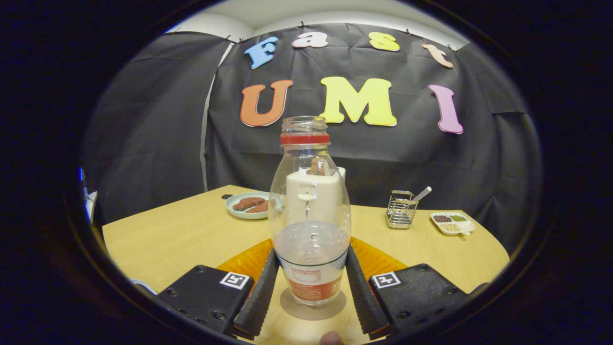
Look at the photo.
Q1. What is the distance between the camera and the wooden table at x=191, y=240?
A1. 290 millimetres

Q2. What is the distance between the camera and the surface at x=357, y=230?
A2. 371 millimetres

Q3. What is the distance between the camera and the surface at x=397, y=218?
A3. 360 millimetres

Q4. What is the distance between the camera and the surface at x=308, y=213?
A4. 91 millimetres

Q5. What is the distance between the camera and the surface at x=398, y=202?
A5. 351 millimetres

